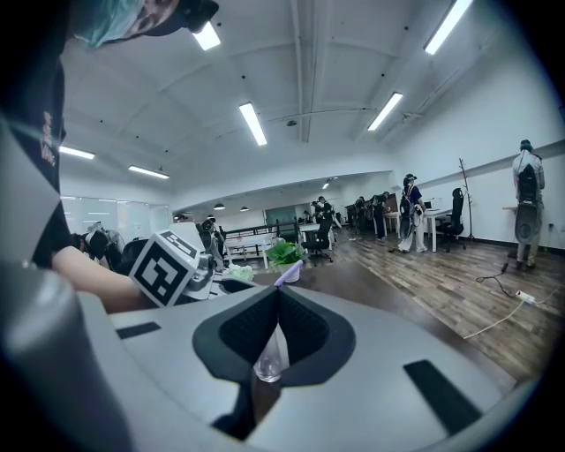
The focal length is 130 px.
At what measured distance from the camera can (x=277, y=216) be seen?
4985 mm

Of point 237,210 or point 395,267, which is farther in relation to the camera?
point 237,210

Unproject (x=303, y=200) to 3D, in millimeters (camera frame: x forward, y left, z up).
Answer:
(4821, -780, 817)

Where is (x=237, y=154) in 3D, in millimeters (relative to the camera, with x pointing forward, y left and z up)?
(4026, 1491, 2294)

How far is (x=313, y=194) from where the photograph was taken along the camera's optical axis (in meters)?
4.771

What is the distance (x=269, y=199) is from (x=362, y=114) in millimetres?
3920

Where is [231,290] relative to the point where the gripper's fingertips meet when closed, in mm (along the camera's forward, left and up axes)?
(93, 76, -58)

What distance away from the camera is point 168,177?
9.998 ft

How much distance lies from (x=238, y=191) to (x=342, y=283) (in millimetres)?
4119

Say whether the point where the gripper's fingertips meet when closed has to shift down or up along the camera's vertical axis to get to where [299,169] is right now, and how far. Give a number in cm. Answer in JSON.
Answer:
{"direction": "up", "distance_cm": 165.3}

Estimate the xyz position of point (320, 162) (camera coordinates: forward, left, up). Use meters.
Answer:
(3.759, -1.178, 1.824)

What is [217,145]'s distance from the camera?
3450 millimetres

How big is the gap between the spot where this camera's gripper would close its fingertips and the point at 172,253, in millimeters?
108

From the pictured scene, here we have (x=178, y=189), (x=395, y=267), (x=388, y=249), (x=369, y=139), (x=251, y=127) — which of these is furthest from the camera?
(x=178, y=189)

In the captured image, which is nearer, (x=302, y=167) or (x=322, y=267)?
(x=322, y=267)

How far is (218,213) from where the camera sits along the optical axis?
16.997 ft

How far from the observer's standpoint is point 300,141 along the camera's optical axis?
3.757m

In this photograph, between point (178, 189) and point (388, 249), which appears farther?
point (178, 189)

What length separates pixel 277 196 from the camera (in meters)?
4.873

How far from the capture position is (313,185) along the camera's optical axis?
15.619ft

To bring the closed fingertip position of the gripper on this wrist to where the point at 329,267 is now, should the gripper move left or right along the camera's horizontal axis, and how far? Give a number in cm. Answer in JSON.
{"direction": "right", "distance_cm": 26.7}

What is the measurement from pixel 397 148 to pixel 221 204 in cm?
642.9

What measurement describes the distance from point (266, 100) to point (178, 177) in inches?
171.02

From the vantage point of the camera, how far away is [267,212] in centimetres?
502.4

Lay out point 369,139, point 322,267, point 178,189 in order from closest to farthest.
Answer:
point 322,267 < point 369,139 < point 178,189

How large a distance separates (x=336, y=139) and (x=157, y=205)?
6.642 meters

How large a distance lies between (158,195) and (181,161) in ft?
5.187
